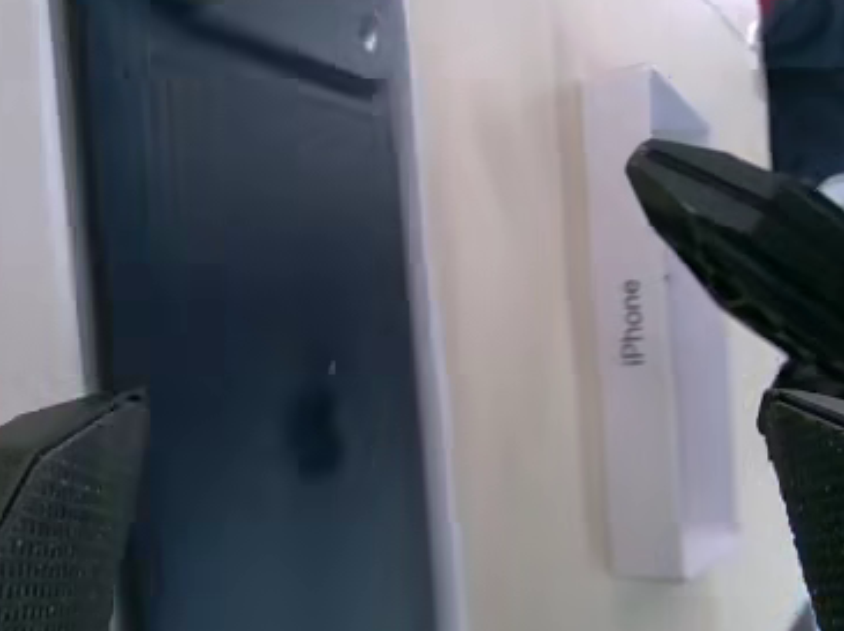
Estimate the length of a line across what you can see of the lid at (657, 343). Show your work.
Physical span ≈ 18.5 cm
Endpoints: (639, 65), (674, 582)
Span in the image = √((674 - 639)² + (582 - 65)²) = 518 px
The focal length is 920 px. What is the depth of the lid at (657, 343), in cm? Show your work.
Distance from the camera = focal length × physical span / span in the image = 920 × 18.5 / 518 = 32.9 cm
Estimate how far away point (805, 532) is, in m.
0.095
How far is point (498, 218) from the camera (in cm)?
27.1
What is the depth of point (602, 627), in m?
0.316
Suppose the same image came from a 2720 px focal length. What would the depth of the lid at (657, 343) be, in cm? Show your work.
Distance from the camera = focal length × physical span / span in the image = 2720 × 18.5 / 518 = 97.1 cm
